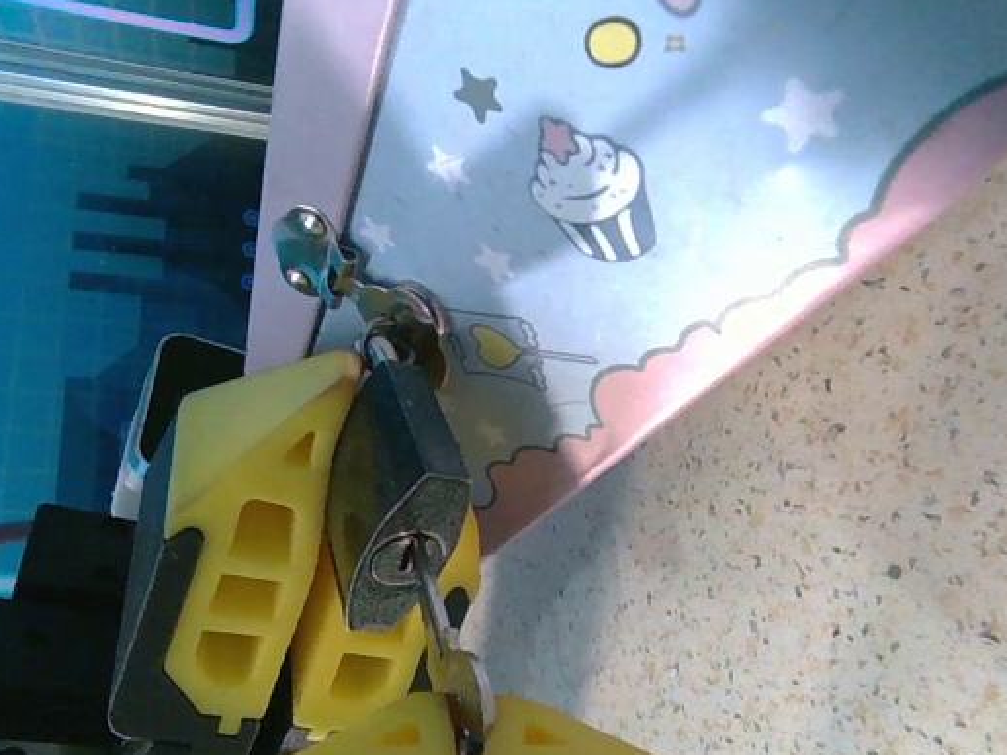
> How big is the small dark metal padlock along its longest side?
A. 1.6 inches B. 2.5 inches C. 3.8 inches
A.
